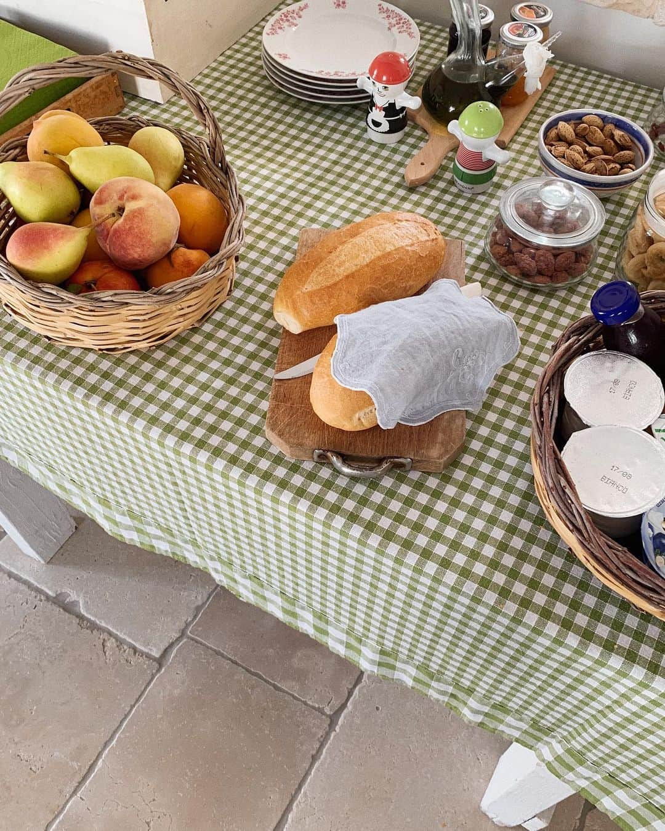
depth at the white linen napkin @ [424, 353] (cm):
132
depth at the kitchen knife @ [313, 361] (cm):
142
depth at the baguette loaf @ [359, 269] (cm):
142
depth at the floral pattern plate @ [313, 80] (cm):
181
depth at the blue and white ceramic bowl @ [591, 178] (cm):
163
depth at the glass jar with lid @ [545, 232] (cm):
152
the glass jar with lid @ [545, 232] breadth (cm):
16
